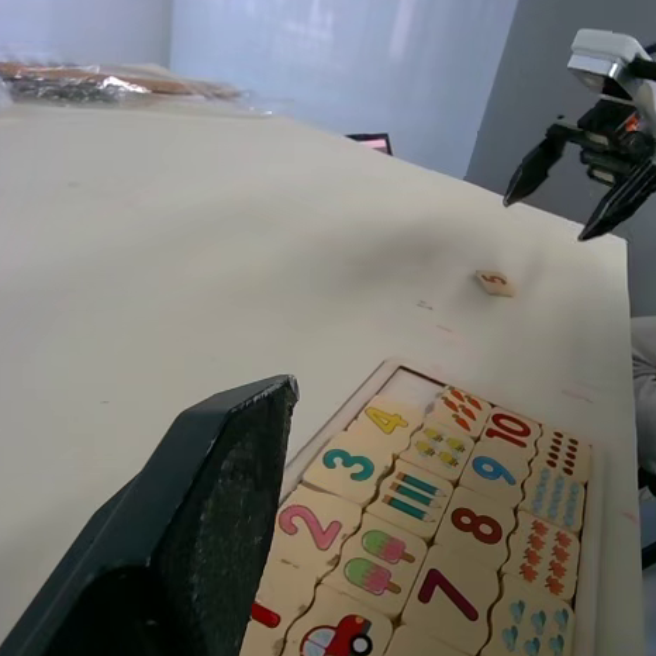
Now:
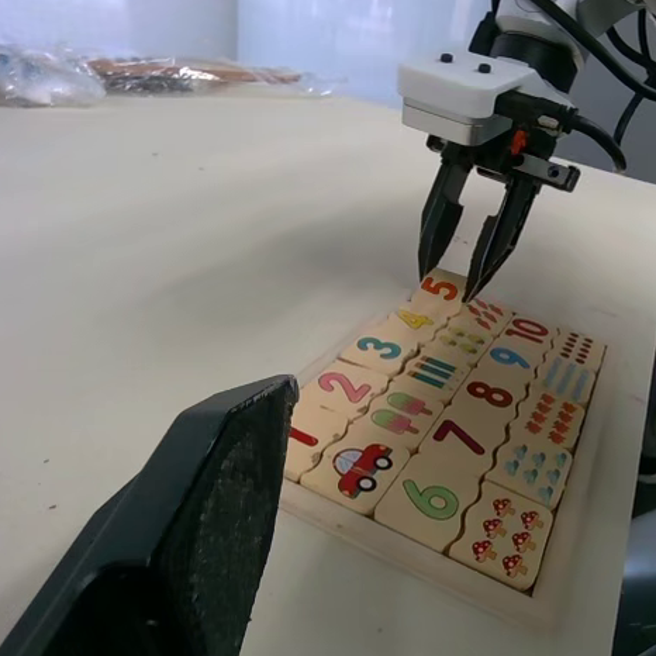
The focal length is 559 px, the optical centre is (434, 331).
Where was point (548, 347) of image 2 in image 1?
[532, 452]
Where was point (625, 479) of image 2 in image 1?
[631, 640]
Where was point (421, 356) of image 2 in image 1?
[397, 474]
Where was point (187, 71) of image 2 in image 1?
[114, 81]
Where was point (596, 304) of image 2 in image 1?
[570, 387]
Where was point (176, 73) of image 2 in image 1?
[100, 83]
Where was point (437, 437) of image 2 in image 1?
[422, 596]
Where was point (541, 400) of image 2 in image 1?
[532, 531]
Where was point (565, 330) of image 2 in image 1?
[547, 427]
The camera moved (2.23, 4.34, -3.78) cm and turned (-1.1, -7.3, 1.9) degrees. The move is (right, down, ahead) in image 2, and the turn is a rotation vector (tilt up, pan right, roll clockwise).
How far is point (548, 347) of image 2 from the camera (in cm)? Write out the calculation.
Match in image 1: (532, 452)
Lens distortion: small
Without the rotation = (532, 452) rotated by (1.1, 7.3, -1.9) degrees = (611, 440)
Disparity in y = 440 - 347 = 93 px
Pixels from centre = 440 - 331 = 109 px
Depth = (focal length × move down - pixels from centre × move ahead) / disparity = (559 × 4.34 - 109 × (-3.78)) / 93 = (2426.06 - (-412.02)) / 93 = 2838.08 / 93 = 30.5 cm
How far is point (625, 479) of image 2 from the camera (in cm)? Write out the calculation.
Match in image 1: (631, 640)
Lens distortion: small
Without the rotation = (631, 640) rotated by (1.1, 7.3, -1.9) degrees = (723, 635)
Disparity in y = 635 - 479 = 156 px
Pixels from centre = 635 - 331 = 304 px
Depth = (focal length × move down - pixels from centre × move ahead) / disparity = (559 × 4.34 - 304 × (-3.78)) / 156 = (2426.06 - (-1149.12)) / 156 = 3575.18 / 156 = 22.9 cm
